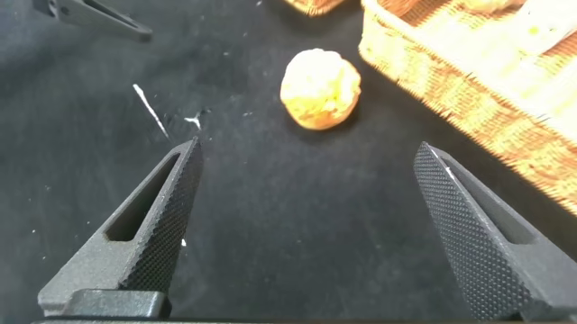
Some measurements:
[request] Which side edge, left or right, would the wicker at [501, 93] leave the frame through if it took the shortest horizontal path out?
[reply] Right
[request] In a left-to-right mirrored copy of this picture, which half holds the wicker: right or left?
[reply] Left
